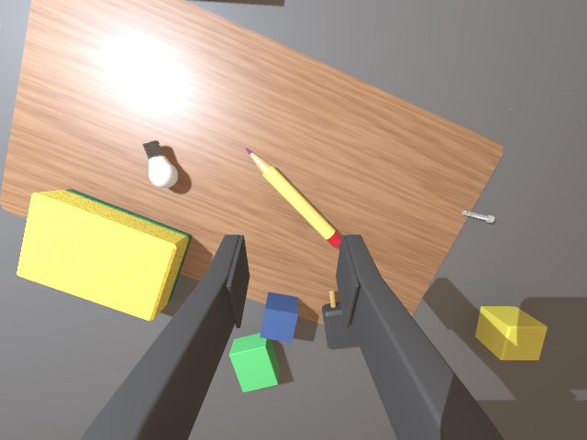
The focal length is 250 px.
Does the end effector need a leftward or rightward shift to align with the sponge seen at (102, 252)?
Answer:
left
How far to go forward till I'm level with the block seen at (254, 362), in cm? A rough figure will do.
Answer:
3 cm
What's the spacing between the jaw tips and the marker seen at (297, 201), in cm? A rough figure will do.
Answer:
10 cm
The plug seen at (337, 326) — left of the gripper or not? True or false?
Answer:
false
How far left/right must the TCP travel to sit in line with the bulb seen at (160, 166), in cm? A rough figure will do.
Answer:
left by 10 cm
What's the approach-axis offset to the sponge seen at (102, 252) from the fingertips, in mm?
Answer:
61 mm
